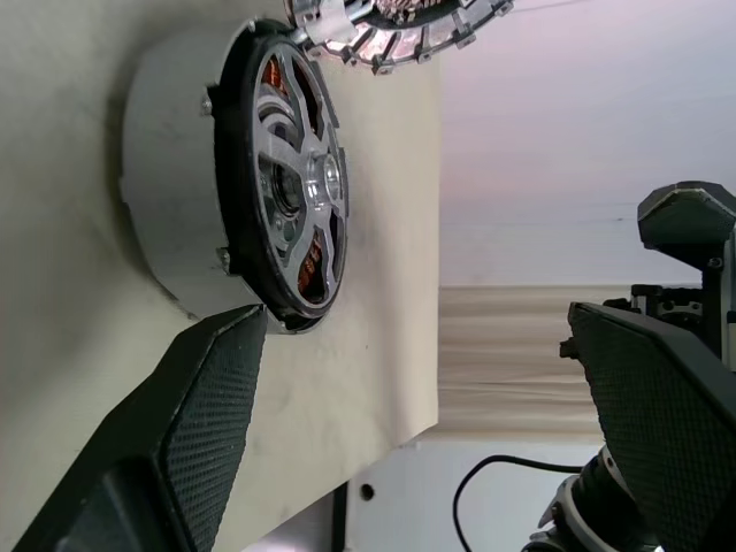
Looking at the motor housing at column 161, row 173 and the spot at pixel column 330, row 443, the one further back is the spot at pixel column 330, row 443.
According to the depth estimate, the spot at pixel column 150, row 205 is 97mm from the camera.
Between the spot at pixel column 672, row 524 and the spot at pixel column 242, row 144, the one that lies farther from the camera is the spot at pixel column 242, row 144.
